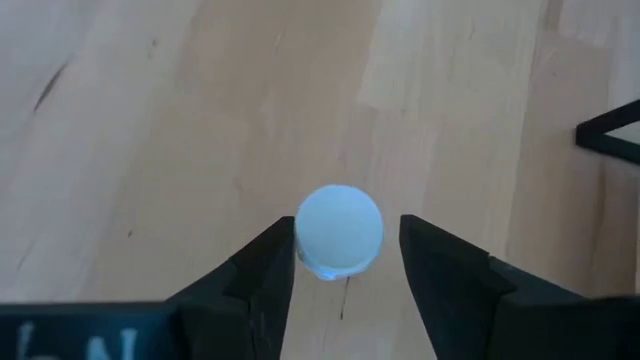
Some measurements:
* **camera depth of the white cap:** 0.09 metres
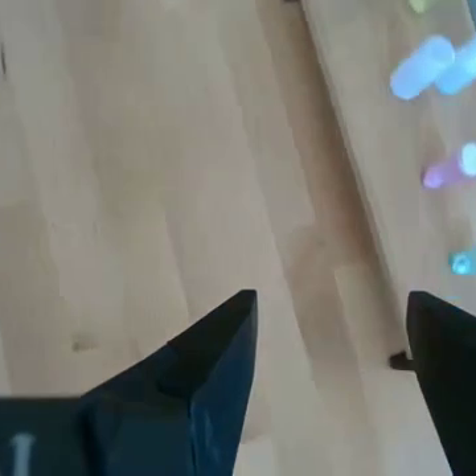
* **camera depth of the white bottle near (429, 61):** 0.38 metres
